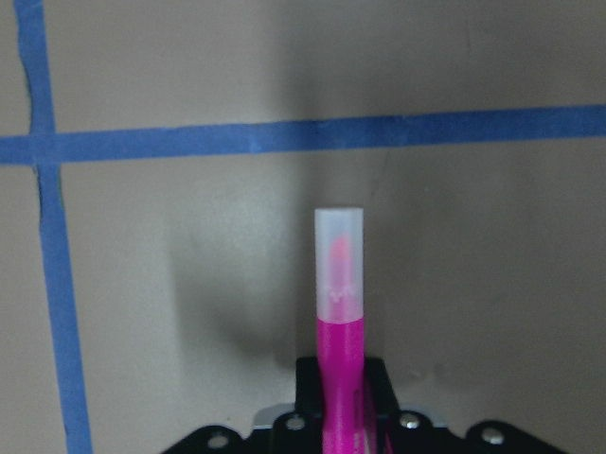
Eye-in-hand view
As far as I can tell, the surface at (325,264) is 142 mm from the camera.
The depth of the surface at (225,49) is 142 mm.
The camera sees the surface at (407,308) at a depth of 151 mm.
The image puts the surface at (485,167) at a depth of 144 mm.
The 3D distance between the surface at (325,264) and the surface at (12,334) comes to 117 mm.
Between the surface at (277,432) and the surface at (12,334), the one that comes first in depth is the surface at (277,432).
Measured from the camera, the surface at (435,351) is 152 mm away.
The 3D distance between the surface at (407,308) and the surface at (435,351) comes to 18 mm.
